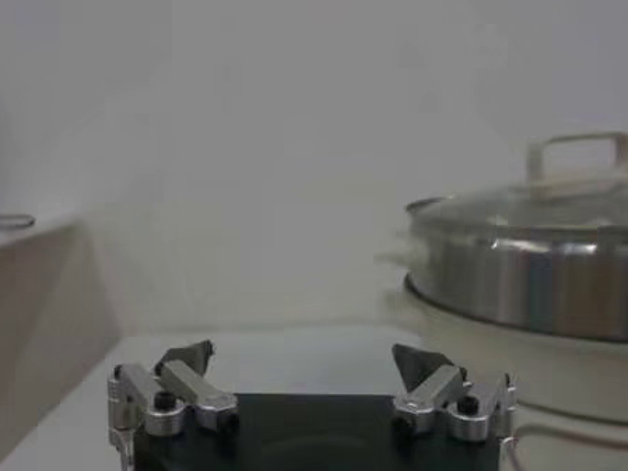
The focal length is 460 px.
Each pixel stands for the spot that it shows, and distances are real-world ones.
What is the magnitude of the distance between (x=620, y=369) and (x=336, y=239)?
1.583 feet

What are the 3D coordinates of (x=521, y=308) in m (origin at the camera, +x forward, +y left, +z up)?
(0.329, -0.144, -0.051)

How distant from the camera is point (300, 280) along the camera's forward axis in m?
0.757

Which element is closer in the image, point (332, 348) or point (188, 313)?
point (332, 348)

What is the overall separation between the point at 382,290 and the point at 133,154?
1.512 feet

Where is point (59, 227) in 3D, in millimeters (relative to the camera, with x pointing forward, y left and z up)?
(688, 395, 13)

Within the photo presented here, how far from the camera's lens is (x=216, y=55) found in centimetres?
70.8

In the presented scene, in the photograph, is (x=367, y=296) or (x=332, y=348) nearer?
(x=332, y=348)

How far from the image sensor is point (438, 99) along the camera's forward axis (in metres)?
0.714

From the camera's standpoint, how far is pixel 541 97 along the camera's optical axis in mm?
681

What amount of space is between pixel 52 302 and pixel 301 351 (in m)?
0.442

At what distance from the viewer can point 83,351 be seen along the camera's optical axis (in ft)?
2.510

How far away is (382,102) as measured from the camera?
0.717m

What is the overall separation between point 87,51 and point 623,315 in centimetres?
76.7

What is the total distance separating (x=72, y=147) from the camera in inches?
28.60

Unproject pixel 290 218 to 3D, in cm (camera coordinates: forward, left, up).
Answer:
(74.4, 3.9, 2.7)

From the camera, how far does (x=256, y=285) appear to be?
0.759 metres

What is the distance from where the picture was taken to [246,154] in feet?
2.394

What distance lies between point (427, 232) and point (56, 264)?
0.646 metres

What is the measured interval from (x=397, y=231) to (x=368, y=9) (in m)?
0.341
